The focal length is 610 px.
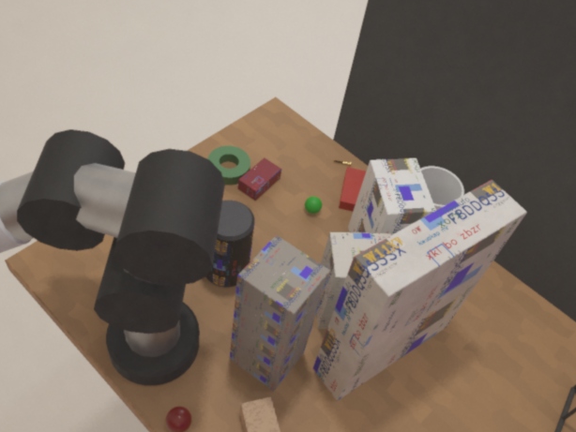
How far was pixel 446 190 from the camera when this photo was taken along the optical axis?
91.1 cm

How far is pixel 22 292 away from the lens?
1719 millimetres

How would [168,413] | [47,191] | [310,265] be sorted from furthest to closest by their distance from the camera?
1. [168,413]
2. [310,265]
3. [47,191]

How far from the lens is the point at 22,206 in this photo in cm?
59.9

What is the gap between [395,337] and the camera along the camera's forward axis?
0.713m

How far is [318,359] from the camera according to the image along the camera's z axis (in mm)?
773

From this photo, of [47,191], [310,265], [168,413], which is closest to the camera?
[47,191]

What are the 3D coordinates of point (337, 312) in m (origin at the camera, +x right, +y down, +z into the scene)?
(0.054, 0.107, 0.673)

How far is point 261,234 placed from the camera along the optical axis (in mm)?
923

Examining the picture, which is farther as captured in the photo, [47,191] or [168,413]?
[168,413]

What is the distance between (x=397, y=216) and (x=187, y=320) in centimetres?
30.2

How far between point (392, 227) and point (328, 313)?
141 millimetres

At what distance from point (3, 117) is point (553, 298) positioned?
183.2cm

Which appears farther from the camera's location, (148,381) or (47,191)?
(148,381)

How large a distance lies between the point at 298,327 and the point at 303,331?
0.138 feet

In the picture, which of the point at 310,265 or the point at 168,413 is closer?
the point at 310,265

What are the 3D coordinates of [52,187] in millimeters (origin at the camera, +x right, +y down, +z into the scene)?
(-231, -28, 596)

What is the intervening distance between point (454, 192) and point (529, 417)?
32.2 cm

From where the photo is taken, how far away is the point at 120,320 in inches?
25.43

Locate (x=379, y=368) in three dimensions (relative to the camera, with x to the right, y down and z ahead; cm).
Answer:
(11.9, 19.8, 79.0)

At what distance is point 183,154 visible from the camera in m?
0.569

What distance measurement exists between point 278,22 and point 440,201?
1.914 metres

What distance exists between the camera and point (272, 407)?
0.733 meters
